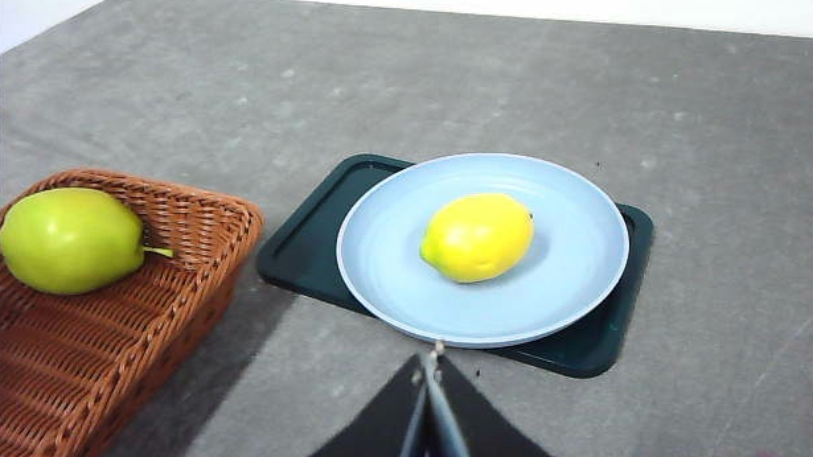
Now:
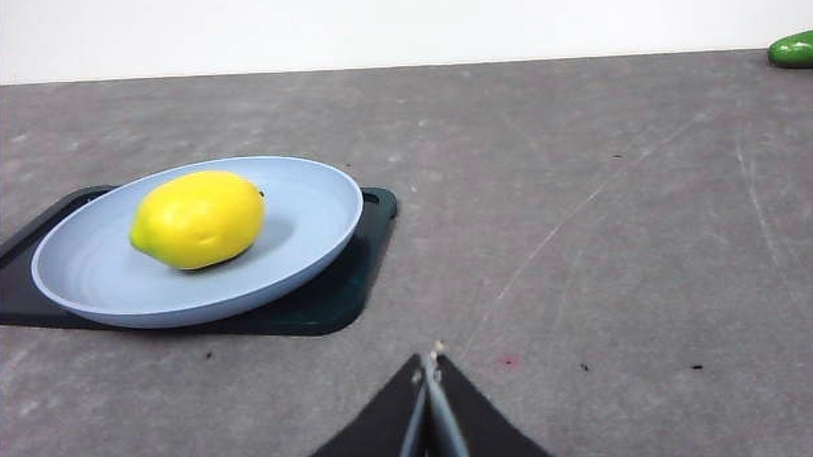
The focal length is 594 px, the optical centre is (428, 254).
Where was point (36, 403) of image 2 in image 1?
[342, 387]
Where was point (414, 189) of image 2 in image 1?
[669, 211]
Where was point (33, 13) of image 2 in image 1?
out of view
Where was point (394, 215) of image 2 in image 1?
[649, 245]
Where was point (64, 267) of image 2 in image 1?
[356, 253]
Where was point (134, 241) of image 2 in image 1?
[423, 255]
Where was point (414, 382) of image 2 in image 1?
on the gripper
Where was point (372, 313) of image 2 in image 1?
[626, 364]
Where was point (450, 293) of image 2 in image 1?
[707, 360]
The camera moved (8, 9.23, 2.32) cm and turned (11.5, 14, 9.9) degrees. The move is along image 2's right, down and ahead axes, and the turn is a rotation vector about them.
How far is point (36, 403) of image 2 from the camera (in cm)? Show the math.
Same point in image 1: (342, 387)
Lens distortion: small
Without the rotation = (342, 387) rotated by (-11.5, -14, -9.9) degrees = (213, 563)
Parallax in x = 213 - 36 = 177 px
Pixels from centre = 213 - 428 = -215 px
Depth = (focal length · move right - pixels from centre · move ahead) / parallax = (594 · 8 - (-215) · 2.32) / 177 = (4752 - (-498.8)) / 177 = 5250.8 / 177 = 29.7 cm
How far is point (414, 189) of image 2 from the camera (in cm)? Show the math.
Same point in image 1: (669, 211)
Lens distortion: small
Without the rotation = (669, 211) rotated by (-11.5, -14, -9.9) degrees = (512, 303)
Parallax in y = 303 - 189 = 114 px
Pixels from centre = 303 - 254 = 49 px
Depth = (focal length · move down - pixels from centre · move ahead) / parallax = (594 · 9.23 - 49 · 2.32) / 114 = (5482.62 - 113.68) / 114 = 5368.94 / 114 = 47.1 cm
